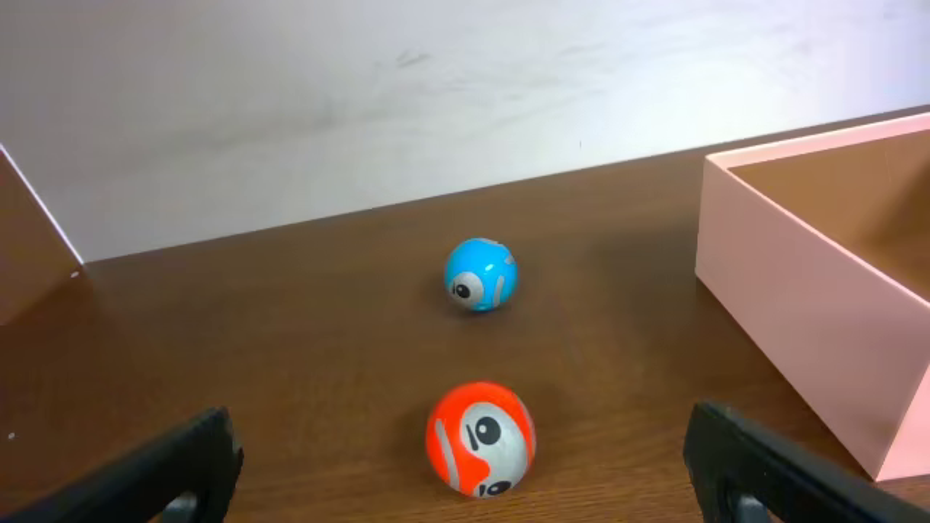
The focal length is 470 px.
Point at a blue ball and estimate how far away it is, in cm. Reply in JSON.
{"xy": [483, 263], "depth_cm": 37.0}
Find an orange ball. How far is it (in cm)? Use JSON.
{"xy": [480, 427], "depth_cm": 22.9}
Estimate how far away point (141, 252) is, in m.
0.654
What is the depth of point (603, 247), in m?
0.445
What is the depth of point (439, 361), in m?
0.357
